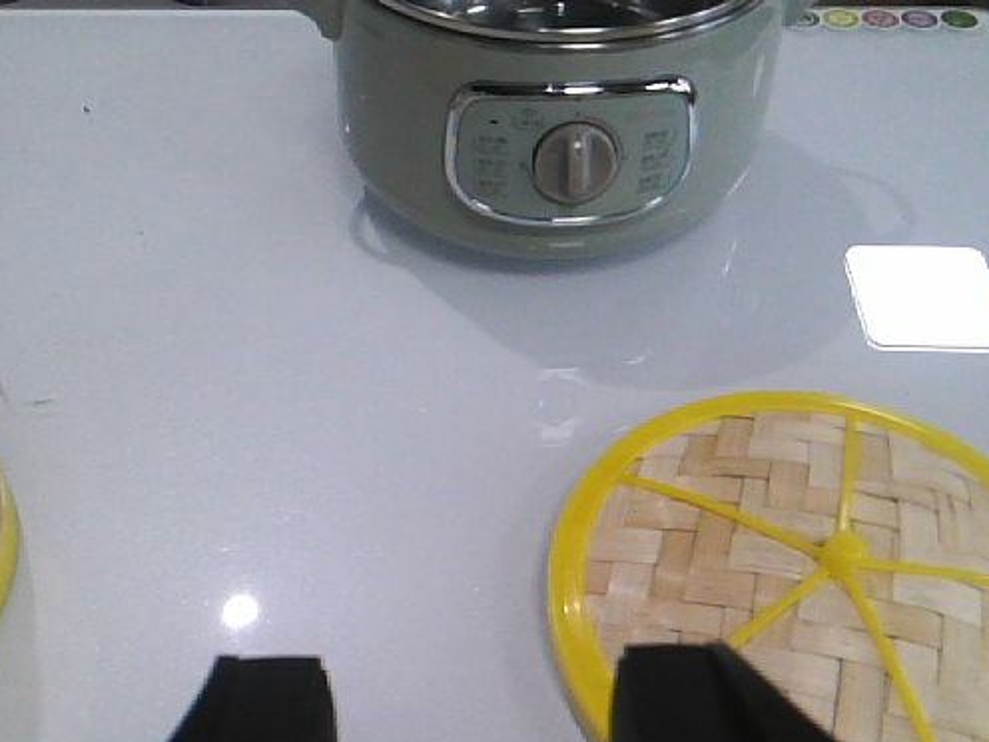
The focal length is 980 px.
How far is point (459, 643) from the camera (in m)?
0.41
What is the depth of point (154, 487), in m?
0.46
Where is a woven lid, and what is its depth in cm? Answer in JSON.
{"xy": [818, 533], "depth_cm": 39.5}
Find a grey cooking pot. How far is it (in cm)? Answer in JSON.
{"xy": [527, 128], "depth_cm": 46.2}
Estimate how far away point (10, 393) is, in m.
0.50
